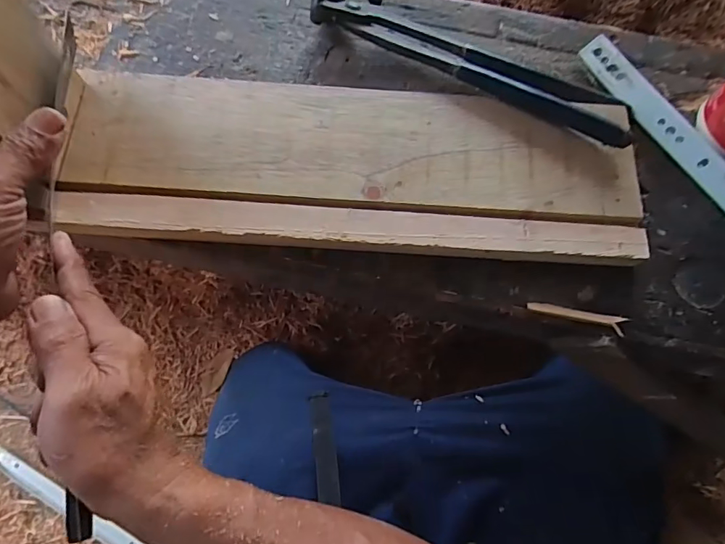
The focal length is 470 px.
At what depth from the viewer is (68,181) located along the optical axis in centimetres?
29.6

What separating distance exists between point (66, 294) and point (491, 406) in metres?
0.421

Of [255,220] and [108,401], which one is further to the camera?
[255,220]

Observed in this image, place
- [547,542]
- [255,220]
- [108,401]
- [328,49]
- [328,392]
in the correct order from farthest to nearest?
[328,392]
[547,542]
[328,49]
[255,220]
[108,401]

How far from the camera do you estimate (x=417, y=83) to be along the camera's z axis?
0.361m

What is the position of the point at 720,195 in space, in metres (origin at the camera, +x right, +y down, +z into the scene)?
(0.258, -0.055, 0.337)

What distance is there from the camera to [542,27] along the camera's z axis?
38.2 centimetres

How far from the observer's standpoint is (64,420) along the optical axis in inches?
8.67

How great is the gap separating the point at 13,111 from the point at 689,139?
43.7 centimetres

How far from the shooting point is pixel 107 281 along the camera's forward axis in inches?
27.99

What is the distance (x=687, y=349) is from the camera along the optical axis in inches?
11.96

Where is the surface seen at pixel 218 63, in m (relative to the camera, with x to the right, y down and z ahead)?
(-0.110, -0.160, 0.358)

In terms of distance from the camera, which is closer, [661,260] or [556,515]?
[661,260]

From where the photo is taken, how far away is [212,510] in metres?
0.236

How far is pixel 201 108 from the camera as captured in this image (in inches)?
12.61

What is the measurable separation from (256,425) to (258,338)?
0.672 feet

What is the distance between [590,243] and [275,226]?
20.5 cm

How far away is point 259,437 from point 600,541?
0.353m

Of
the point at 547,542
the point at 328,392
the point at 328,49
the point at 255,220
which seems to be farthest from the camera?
the point at 328,392

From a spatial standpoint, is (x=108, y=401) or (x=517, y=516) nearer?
(x=108, y=401)

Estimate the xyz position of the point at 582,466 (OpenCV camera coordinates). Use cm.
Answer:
(20.6, 18.1, 43.7)

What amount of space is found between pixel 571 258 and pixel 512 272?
0.037 meters

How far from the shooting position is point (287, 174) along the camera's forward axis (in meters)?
0.309
